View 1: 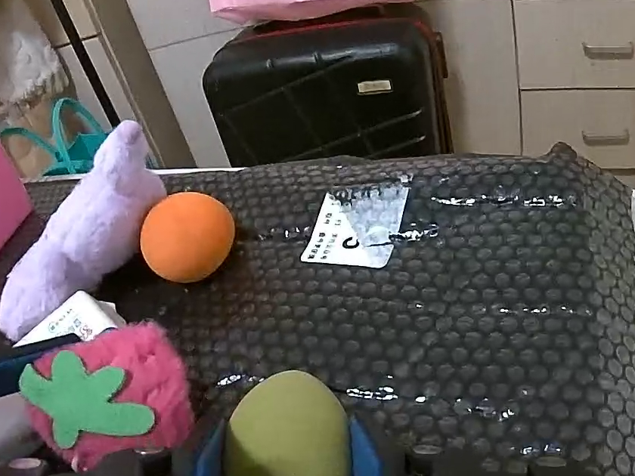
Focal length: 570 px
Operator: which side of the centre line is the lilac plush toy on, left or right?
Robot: left
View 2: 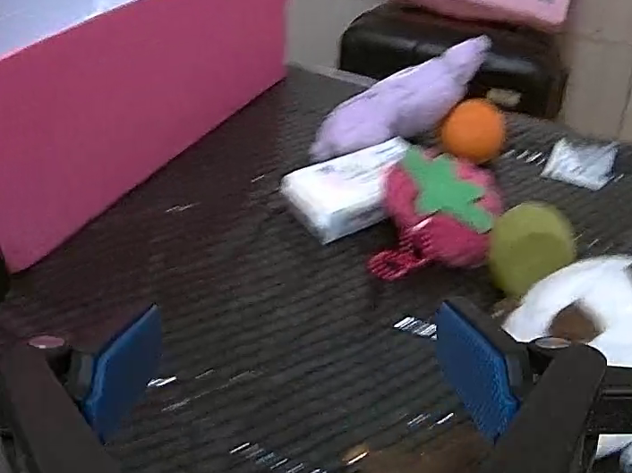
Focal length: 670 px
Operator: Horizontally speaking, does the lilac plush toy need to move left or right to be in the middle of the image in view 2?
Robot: left
